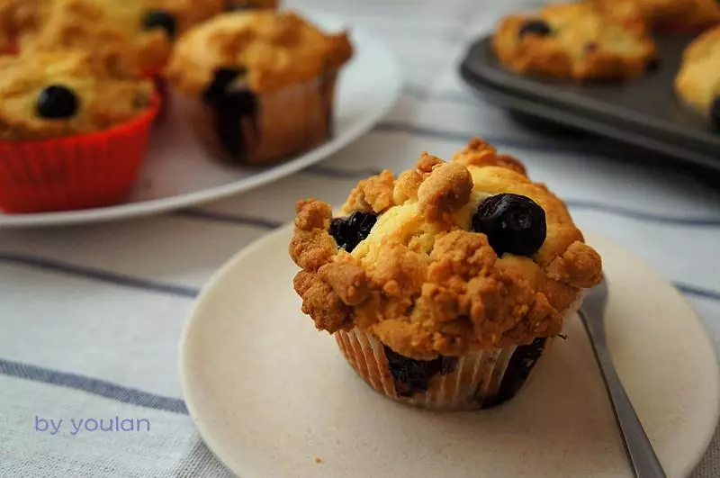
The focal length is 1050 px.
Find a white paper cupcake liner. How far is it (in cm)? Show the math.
Location: (443, 372)
Opposite edges: (353, 368), (529, 375)
Apparent size = √((529 - 353)² + (375 - 368)²) = 176 px
Actual size ≈ 4.6 cm
Depth = focal length × actual size / apparent size = 1050 × 4.6 / 176 = 27.4 cm
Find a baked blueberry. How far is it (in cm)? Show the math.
Location: (511, 224)
Opposite edges: (477, 211), (544, 237)
Apparent size = √((544 - 477)² + (237 - 211)²) = 72 px
Actual size ≈ 1.8 cm
Depth = focal length × actual size / apparent size = 1050 × 1.8 / 72 = 26.2 cm
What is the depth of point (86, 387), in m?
0.295
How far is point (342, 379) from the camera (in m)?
0.287
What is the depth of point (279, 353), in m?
0.294
